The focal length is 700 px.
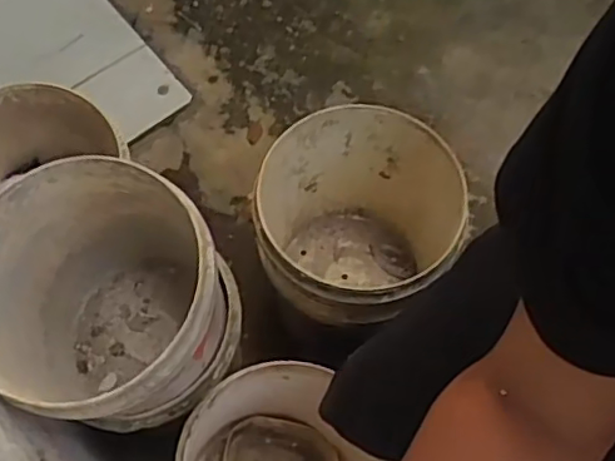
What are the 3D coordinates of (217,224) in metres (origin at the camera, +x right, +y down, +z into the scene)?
(-0.201, -0.013, 1.561)

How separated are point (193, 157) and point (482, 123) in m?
0.714

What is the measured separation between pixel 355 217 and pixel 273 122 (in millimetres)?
380

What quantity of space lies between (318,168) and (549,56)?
86.2 centimetres

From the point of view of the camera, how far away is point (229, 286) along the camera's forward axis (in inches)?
43.19

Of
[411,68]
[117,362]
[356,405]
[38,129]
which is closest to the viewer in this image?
[356,405]

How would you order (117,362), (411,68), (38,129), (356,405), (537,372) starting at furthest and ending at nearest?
(411,68) > (38,129) > (117,362) > (356,405) > (537,372)

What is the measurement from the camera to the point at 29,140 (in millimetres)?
1369

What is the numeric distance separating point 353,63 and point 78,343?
99.2cm

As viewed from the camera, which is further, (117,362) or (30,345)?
(117,362)

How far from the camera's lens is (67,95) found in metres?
1.246

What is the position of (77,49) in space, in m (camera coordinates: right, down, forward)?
(-0.573, -0.450, 1.733)

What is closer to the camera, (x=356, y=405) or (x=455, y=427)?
(x=455, y=427)

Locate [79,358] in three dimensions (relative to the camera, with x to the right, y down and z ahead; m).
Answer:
(-0.384, 0.216, 1.176)

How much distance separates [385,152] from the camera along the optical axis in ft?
4.042

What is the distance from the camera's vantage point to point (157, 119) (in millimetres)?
1692

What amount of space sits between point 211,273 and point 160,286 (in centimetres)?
41.1

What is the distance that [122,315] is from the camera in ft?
3.930

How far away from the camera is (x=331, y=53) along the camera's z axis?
179.0 centimetres

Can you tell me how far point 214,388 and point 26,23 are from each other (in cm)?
120.0

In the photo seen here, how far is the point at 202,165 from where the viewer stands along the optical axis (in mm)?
1637

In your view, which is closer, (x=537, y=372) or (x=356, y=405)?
(x=537, y=372)

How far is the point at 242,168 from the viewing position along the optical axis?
1.625 meters
